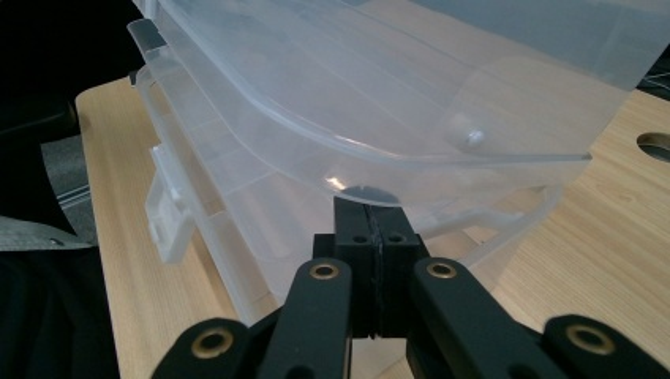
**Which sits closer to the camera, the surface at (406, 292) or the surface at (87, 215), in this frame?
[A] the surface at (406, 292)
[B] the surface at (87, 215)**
A

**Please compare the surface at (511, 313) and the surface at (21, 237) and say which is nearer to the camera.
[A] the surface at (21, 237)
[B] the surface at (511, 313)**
B

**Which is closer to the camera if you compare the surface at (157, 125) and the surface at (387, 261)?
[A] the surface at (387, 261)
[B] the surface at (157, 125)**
A

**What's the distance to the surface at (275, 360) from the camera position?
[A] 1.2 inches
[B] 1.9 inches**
B

